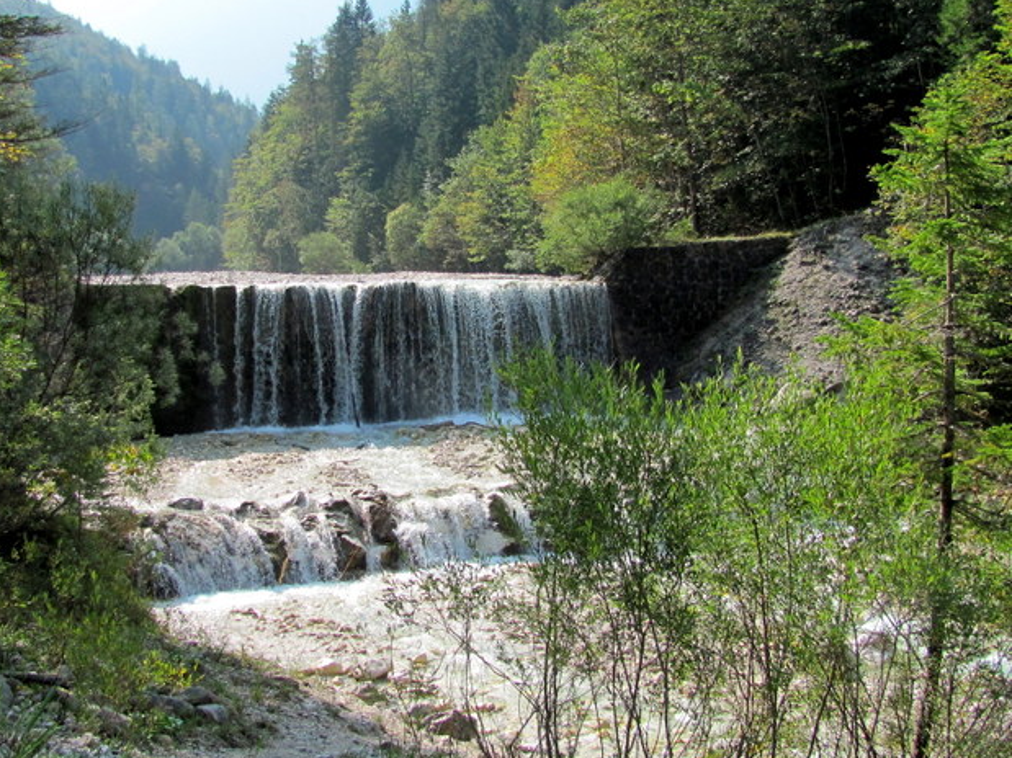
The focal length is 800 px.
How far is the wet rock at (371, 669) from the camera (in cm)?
845.3
